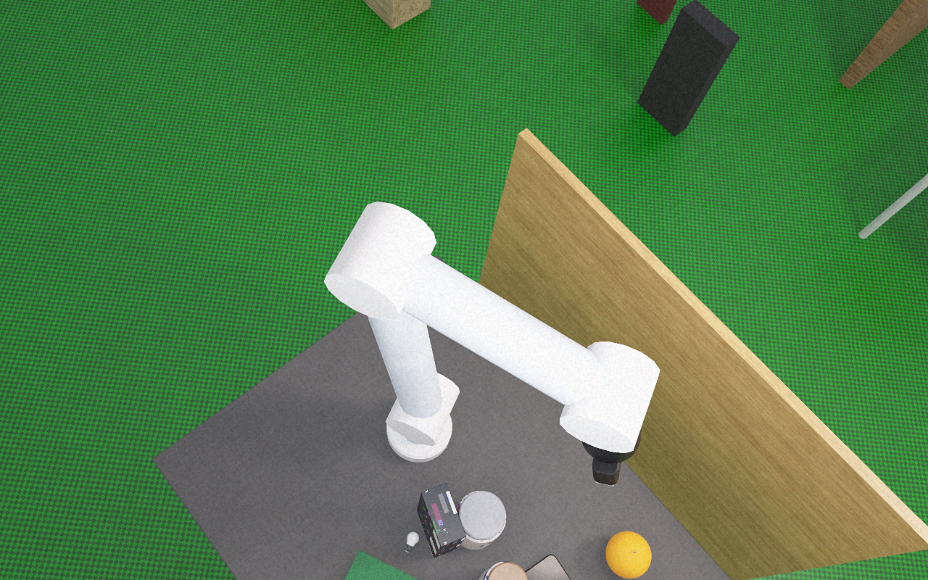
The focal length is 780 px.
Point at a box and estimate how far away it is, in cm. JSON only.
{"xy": [440, 520], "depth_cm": 114.4}
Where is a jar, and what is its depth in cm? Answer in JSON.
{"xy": [481, 518], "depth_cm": 120.3}
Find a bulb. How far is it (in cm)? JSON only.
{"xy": [411, 541], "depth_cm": 128.1}
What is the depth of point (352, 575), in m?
1.24
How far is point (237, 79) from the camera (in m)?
2.66
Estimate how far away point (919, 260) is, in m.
2.62
